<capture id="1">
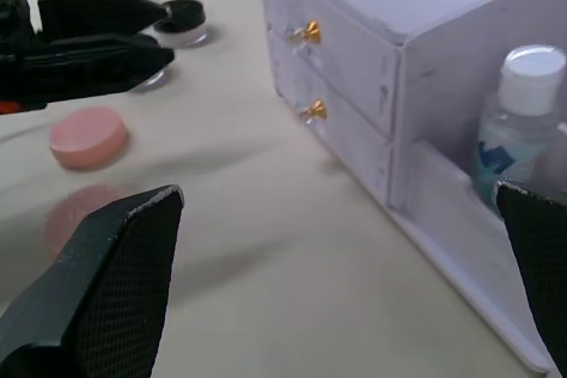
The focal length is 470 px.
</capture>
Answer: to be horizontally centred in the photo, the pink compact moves right.
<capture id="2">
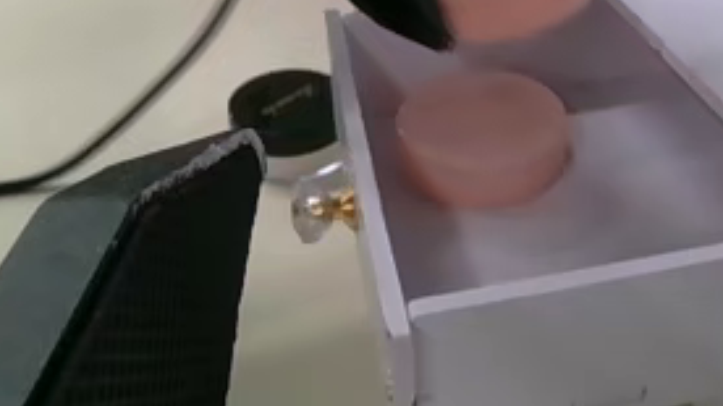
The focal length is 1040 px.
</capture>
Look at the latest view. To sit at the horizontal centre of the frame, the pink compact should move left.
